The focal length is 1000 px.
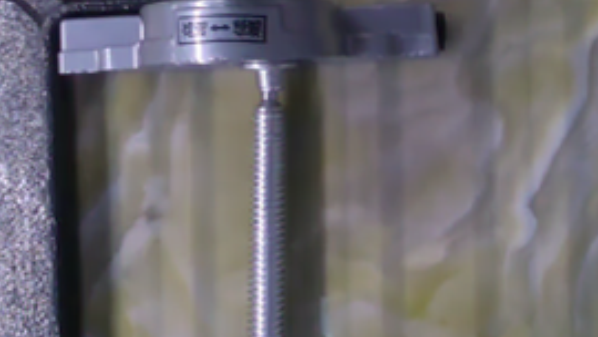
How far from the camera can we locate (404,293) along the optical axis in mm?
413

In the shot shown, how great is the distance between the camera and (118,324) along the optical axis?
1.384 ft

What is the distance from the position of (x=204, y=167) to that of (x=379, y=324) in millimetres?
97

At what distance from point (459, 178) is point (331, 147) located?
0.06 m

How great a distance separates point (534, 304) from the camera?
0.41 meters

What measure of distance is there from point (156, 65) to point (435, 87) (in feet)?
0.40

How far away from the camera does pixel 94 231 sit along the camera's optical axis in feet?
1.38

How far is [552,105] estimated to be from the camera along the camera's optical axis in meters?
0.41

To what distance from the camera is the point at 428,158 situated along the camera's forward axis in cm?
41.0

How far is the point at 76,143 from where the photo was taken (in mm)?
420

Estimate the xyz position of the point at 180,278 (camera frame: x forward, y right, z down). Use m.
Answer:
(0.420, -0.048, 0.045)

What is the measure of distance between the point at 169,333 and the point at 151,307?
0.043ft

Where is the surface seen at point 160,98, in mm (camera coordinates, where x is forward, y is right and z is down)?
(419, -57, -29)

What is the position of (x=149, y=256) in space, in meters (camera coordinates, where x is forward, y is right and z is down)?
(0.420, -0.061, 0.036)

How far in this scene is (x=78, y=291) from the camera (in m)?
0.42

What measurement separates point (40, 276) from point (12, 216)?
0.086ft

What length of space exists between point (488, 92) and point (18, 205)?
193 mm

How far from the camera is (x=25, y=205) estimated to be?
1.346 ft
